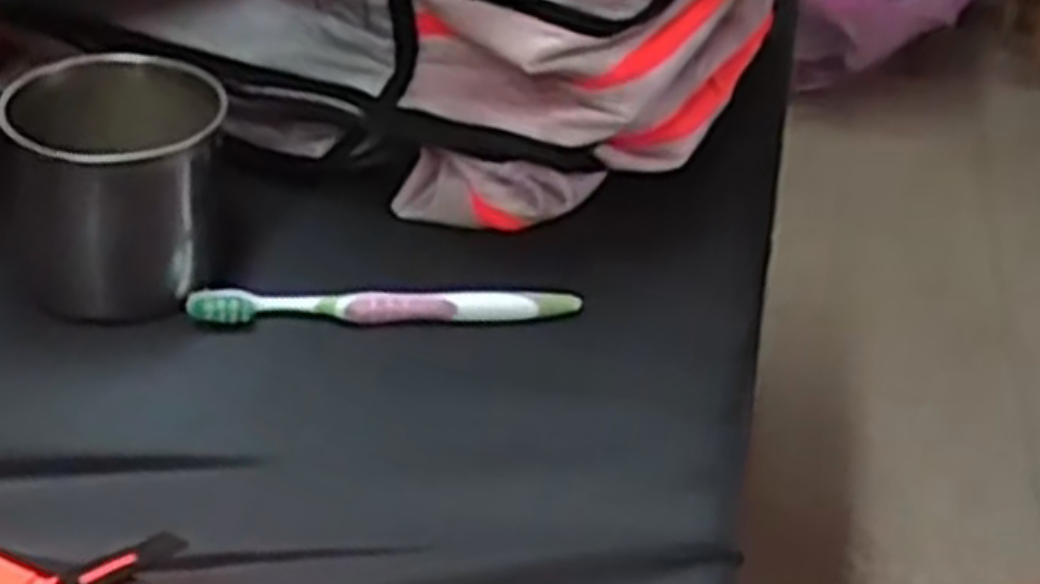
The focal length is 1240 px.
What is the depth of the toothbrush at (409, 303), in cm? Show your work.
Edge pixels: (185, 306), (582, 306)
Real span across the view ≈ 19.1 cm
Span in pixels = 582 − 185 = 397 px
Depth = focal length × real span / span in pixels = 1240 × 19.1 / 397 = 59.7 cm
